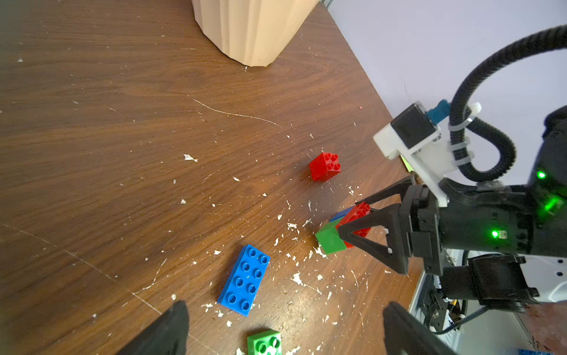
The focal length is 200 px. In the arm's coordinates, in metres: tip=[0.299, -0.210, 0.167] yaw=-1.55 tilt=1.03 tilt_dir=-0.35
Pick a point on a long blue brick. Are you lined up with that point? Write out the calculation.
Long blue brick: at (239, 292)
Spot straight below the gripper: (210, 298)
Offset right in the image ≈ 0.024 m
Offset up in the image ≈ 0.004 m
Image right, in the arm's axes = (cos(yaw), sin(yaw)) = (cos(-1.55), sin(-1.55)) = (0.021, -1.000)
Image up, in the arm's axes = (-sin(yaw), cos(yaw)) = (1.000, 0.021)
Move = offset right * image right + offset up * image up = 0.024 * (0.021, -1.000) + 0.004 * (1.000, 0.021) = (0.005, -0.024) m
Target = tip + move = (0.299, -0.210) + (0.005, -0.024) = (0.304, -0.234) m
Length of the move = sqrt(0.005^2 + (-0.024)^2) = 0.025 m
Lined up (within 0.02 m)? 0.025 >= 0.02, so no
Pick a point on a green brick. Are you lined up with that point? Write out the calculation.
Green brick: at (264, 343)
Spot straight below the gripper: (210, 298)
Offset right in the image ≈ 0.054 m
Offset up in the image ≈ -0.039 m
Image right, in the arm's axes = (cos(yaw), sin(yaw)) = (cos(-1.55), sin(-1.55)) = (0.021, -1.000)
Image up, in the arm's axes = (-sin(yaw), cos(yaw)) = (1.000, 0.021)
Move = offset right * image right + offset up * image up = 0.054 * (0.021, -1.000) + (-0.039) * (1.000, 0.021) = (-0.038, -0.055) m
Target = tip + move = (0.299, -0.210) + (-0.038, -0.055) = (0.261, -0.265) m
Length of the move = sqrt((-0.038)^2 + (-0.055)^2) = 0.067 m
Lined up (within 0.02 m)? 0.067 >= 0.02, so no
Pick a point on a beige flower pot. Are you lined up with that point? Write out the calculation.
Beige flower pot: at (251, 28)
Spot straight below the gripper: (210, 298)
Offset right in the image ≈ -0.011 m, after correcting for the viewing angle (in raw pixels, the point is right of the landing spot)
Offset up in the image ≈ 0.320 m
Image right, in the arm's axes = (cos(yaw), sin(yaw)) = (cos(-1.55), sin(-1.55)) = (0.021, -1.000)
Image up, in the arm's axes = (-sin(yaw), cos(yaw)) = (1.000, 0.021)
Move = offset right * image right + offset up * image up = -0.011 * (0.021, -1.000) + 0.320 * (1.000, 0.021) = (0.320, 0.018) m
Target = tip + move = (0.299, -0.210) + (0.320, 0.018) = (0.619, -0.192) m
Length of the move = sqrt(0.320^2 + 0.018^2) = 0.321 m
Lined up (within 0.02 m)? 0.321 >= 0.02, so no
